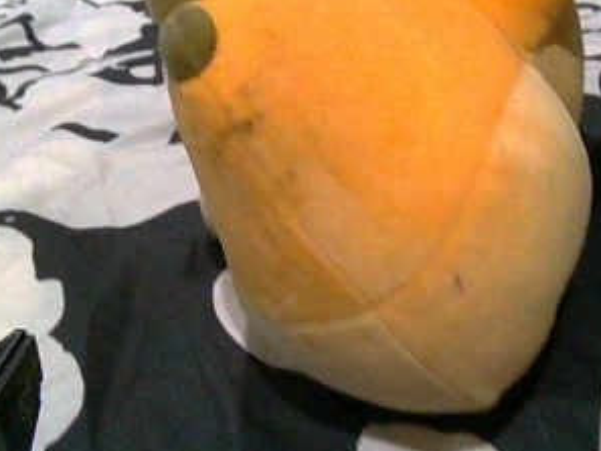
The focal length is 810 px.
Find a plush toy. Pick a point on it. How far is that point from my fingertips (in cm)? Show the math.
Where the fingertips would meet: at (361, 362), depth ≈ 10.0 cm
Plush toy: at (375, 73), depth ≈ 18.1 cm
Ahead = object depth - fingertip depth = 18.1 - 10.0 = 8.1 cm
Right of the fingertips ≈ 0.9 cm
Down from the fingertips ≈ -4.7 cm
Straight-line distance = sqrt(ahead^2 + right^2 + down^2) = sqrt(8.1^2 + 0.9^2 + (-4.7)^2) = 9.4 cm
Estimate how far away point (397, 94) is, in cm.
17.7
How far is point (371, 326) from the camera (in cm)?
17.1
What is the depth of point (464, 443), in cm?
20.3
